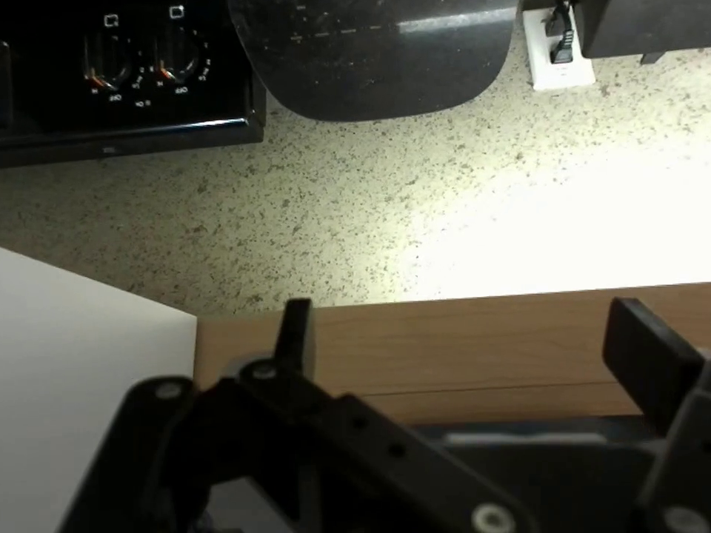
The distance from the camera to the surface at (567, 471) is 87 mm.
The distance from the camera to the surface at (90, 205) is 670 mm.
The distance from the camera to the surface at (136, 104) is 564 mm.
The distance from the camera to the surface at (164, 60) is 531 mm.
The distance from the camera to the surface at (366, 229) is 620 mm.
